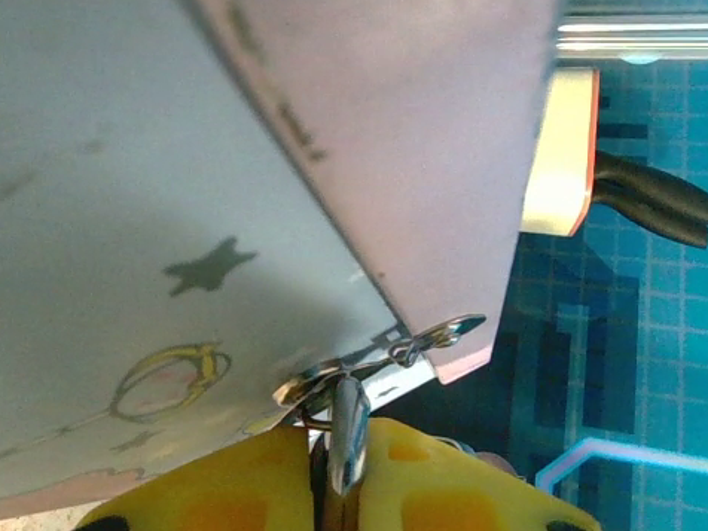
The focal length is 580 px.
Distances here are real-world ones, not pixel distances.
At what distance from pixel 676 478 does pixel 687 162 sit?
1.179 ft

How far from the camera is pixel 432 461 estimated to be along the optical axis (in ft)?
0.255

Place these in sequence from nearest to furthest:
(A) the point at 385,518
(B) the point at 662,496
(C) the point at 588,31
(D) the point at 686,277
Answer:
(A) the point at 385,518
(B) the point at 662,496
(D) the point at 686,277
(C) the point at 588,31

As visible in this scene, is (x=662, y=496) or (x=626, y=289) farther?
(x=626, y=289)

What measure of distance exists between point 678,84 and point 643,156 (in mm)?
109

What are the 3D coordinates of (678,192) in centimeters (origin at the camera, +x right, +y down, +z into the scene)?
(28.3, -6.4, 51.3)

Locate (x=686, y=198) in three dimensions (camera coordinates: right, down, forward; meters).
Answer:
(0.288, -0.058, 0.512)

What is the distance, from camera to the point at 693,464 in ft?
2.036

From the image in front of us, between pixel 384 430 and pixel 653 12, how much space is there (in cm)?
80.6

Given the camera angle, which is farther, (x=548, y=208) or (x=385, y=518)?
(x=548, y=208)

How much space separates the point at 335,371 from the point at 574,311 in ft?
2.137

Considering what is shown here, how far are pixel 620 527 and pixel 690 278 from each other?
281mm

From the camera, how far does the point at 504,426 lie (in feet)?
2.199

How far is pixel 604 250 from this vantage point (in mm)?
697

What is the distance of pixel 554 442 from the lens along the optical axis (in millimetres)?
655

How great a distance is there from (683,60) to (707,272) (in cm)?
27.7

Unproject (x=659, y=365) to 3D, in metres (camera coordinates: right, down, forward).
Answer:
(0.335, 0.109, 0.652)

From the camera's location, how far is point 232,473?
0.242 ft

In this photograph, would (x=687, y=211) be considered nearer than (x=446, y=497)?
No

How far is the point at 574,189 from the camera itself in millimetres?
479

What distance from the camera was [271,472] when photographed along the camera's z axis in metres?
0.075

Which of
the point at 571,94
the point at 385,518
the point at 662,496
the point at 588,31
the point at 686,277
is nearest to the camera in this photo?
the point at 385,518

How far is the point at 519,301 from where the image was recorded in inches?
27.65
